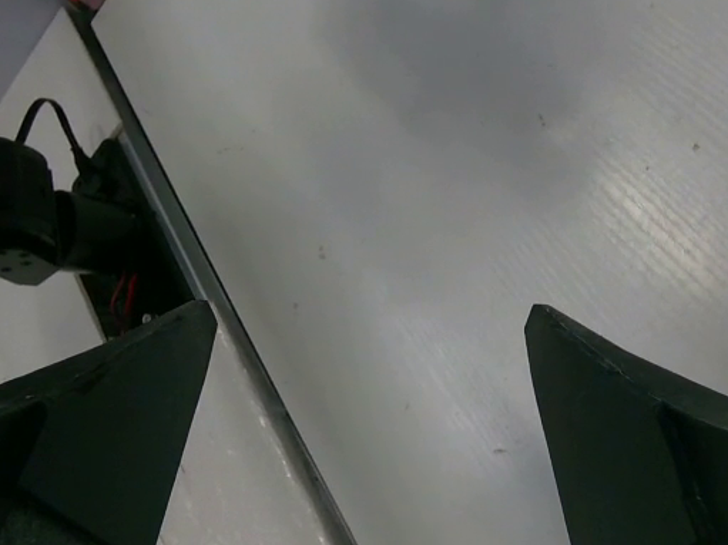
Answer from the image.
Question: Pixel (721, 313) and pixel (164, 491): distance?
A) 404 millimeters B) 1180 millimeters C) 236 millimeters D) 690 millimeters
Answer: C

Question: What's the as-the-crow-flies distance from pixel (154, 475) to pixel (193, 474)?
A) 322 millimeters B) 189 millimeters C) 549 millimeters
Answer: A

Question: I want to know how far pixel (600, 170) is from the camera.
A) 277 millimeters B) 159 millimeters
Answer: A

